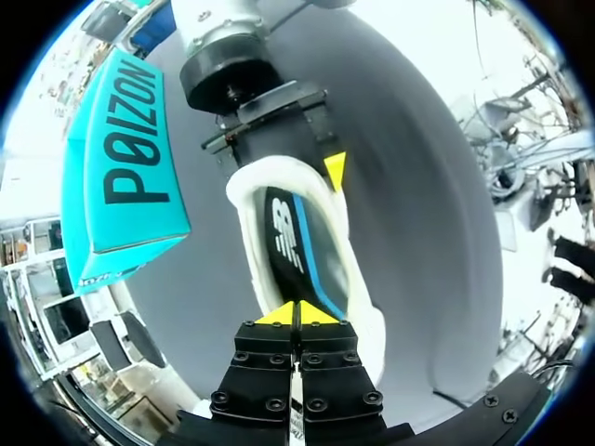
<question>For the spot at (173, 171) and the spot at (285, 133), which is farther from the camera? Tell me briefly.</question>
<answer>The spot at (173, 171) is the farther one.</answer>
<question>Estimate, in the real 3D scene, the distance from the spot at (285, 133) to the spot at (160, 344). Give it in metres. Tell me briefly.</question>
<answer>The distance is about 0.51 metres.</answer>
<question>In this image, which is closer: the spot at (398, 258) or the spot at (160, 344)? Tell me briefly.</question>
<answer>The spot at (398, 258) is closer.</answer>
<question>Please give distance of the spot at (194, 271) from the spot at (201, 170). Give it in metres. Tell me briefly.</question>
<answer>I'd say 0.15 metres.</answer>
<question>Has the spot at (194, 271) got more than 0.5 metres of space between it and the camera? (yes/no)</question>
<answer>No.</answer>
